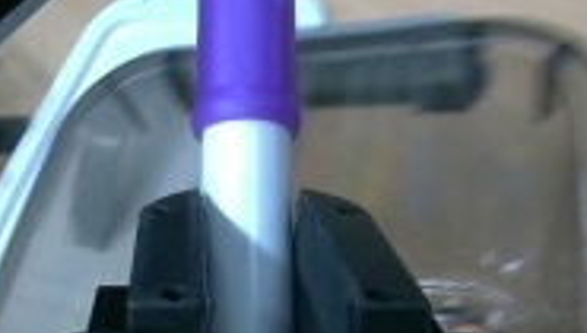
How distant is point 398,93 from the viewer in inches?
8.58

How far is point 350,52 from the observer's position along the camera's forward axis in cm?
21.4

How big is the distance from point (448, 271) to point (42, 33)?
336 mm

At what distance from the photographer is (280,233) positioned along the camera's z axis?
102mm

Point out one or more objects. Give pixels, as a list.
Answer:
- marker [245, 33]

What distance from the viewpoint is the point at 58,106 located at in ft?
1.361

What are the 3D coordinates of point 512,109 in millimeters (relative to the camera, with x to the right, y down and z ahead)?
(60, -15, 208)

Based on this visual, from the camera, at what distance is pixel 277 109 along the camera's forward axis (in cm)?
11.1

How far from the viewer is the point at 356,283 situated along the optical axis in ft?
0.258

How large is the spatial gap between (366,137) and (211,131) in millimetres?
191

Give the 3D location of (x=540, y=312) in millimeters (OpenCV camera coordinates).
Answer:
(94, 57, 280)

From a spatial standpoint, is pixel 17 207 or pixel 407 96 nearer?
pixel 407 96

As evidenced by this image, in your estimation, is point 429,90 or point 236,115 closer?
point 236,115

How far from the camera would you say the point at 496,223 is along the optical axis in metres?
0.306

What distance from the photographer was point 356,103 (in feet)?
0.741

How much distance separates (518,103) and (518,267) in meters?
0.110

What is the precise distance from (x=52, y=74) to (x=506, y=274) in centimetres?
31.4

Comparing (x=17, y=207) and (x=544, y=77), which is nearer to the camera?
(x=544, y=77)
